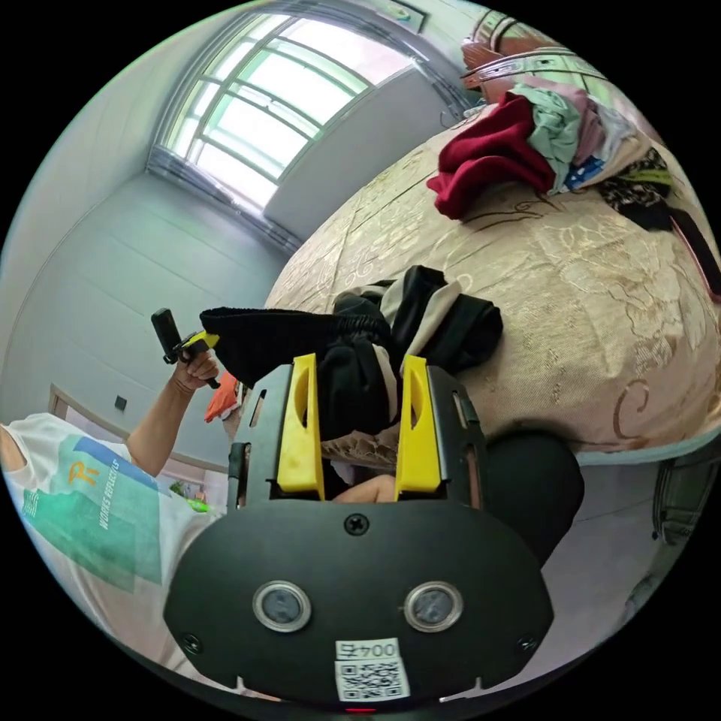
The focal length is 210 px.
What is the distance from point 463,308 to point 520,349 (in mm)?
109

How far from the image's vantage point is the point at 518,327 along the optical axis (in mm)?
275

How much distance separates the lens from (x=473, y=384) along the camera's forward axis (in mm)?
298

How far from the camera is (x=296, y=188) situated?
90.84 inches

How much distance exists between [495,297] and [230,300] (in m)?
3.268

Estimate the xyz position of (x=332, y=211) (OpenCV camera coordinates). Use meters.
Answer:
(-0.449, -2.251, 2.556)

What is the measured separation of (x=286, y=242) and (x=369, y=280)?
10.780ft

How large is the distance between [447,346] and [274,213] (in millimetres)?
3753

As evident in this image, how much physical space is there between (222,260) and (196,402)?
2110mm

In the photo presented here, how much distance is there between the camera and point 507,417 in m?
0.256

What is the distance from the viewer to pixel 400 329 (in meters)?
0.371

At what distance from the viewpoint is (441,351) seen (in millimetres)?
300

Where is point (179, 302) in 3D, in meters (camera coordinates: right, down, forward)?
(-2.407, -0.860, 2.081)

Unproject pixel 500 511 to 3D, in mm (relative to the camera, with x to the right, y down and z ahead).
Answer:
(175, 183, 199)

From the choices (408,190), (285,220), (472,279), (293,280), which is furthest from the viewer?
(285,220)

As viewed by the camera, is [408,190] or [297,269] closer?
[408,190]

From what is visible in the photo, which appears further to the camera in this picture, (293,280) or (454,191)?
(293,280)

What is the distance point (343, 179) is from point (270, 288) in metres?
1.986

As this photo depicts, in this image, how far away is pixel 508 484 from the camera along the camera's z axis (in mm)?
212

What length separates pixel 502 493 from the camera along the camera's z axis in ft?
0.692

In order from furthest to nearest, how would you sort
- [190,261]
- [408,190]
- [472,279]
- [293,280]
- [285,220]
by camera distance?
[285,220]
[190,261]
[293,280]
[408,190]
[472,279]

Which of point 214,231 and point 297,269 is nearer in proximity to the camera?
point 297,269

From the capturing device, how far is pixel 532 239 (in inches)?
12.06
